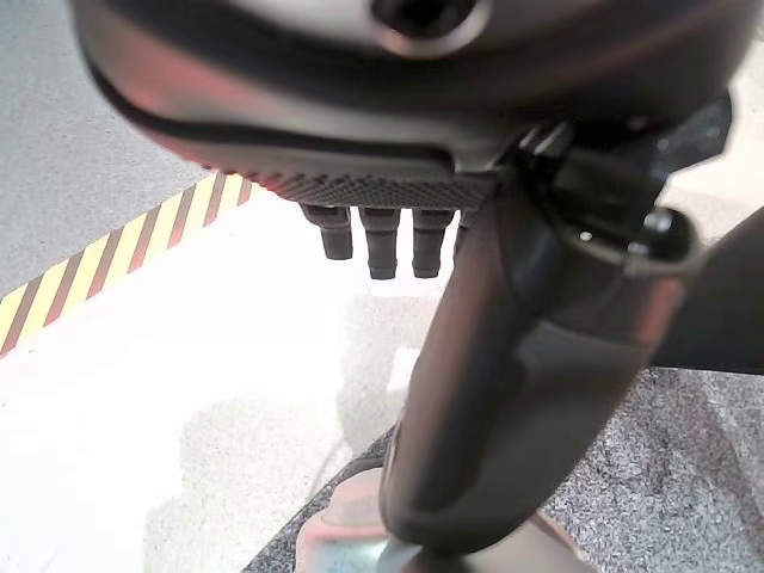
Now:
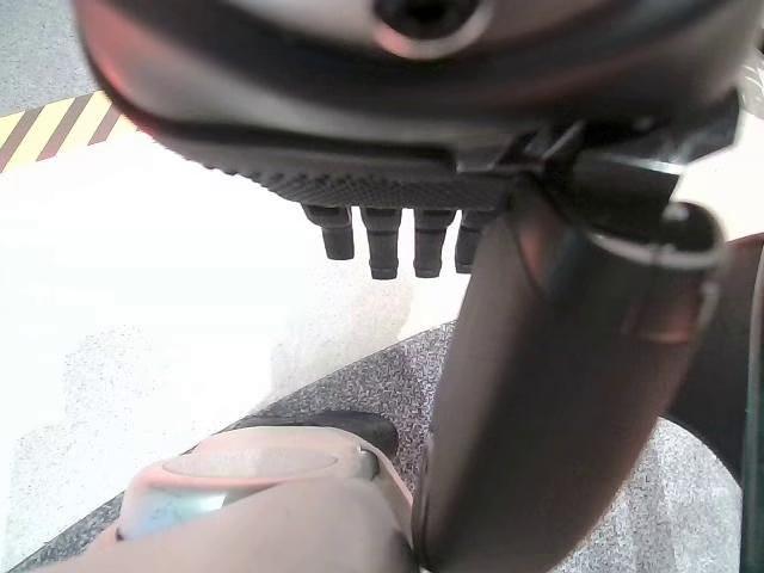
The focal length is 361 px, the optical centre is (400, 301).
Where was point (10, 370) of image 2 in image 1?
[141, 461]
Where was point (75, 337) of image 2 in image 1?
[190, 418]
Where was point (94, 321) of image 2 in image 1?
[203, 401]
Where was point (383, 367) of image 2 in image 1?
hidden
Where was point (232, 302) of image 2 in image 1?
[314, 357]
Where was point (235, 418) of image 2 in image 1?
[341, 466]
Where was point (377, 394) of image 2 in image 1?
hidden
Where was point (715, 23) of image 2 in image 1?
on the gripper
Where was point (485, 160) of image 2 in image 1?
on the gripper
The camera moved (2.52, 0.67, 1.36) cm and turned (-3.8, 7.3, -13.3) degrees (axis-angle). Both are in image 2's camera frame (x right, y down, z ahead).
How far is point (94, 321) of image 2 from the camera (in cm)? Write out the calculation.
Same point in image 1: (203, 401)
Lens distortion: small
Corrected for the turn = (203, 401) rotated by (3.8, -7.3, 13.3) degrees = (125, 327)
Shift in x = 125 - 94 = 31 px
Pixels from centre = 125 - 400 = -275 px
Depth = (focal length · move right - pixels from centre · move ahead) / shift = (361 · 2.52 - (-275) · 1.36) / 31 = (909.72 - (-374)) / 31 = 1283.72 / 31 = 41.4 cm
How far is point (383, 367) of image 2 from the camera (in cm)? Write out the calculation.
Same point in image 1: hidden, so can't triangulate
Depth by eye ≈ 48.6 cm
